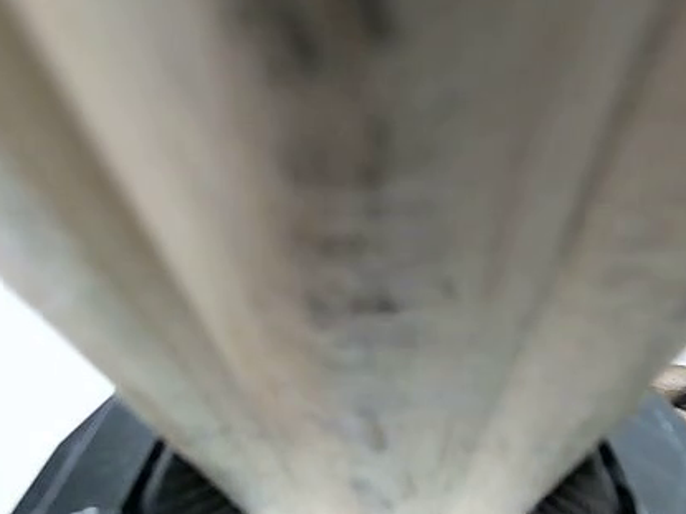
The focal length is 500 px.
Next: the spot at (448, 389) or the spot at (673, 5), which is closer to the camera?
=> the spot at (673, 5)
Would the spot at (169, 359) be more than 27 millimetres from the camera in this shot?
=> yes
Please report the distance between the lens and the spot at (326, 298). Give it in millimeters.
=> around 41 millimetres
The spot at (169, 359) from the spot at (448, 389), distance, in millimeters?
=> around 27 millimetres
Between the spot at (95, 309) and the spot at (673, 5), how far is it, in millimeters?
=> around 49 millimetres
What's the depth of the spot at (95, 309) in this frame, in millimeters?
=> around 47 millimetres
